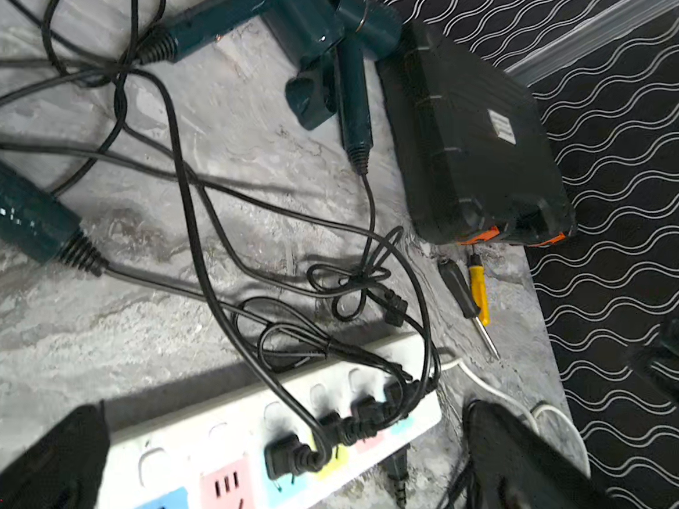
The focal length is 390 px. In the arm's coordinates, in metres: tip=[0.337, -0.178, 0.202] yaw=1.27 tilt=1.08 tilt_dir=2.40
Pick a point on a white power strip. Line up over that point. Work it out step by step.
White power strip: pixel (190, 498)
Going straight down, the gripper lands at: (94, 419)
Error right in the image ≈ 0.050 m
Error up in the image ≈ -0.038 m
Image right, in the arm's axes = (cos(yaw), sin(yaw)) = (cos(1.27), sin(1.27)) = (0.296, 0.955)
Image up, in the arm's axes = (-sin(yaw), cos(yaw)) = (-0.955, 0.296)
Move = error right × image right + error up × image up = 0.050 × (0.296, 0.955) + (-0.038) × (-0.955, 0.296) = (0.051, 0.037) m
New position = tip + move = (0.337, -0.178) + (0.051, 0.037) = (0.388, -0.141) m
Distance to move = √(0.051² + 0.037²) = 0.063 m
Lined up before the move (within 0.02 m)? 0.063 ≥ 0.02, so no
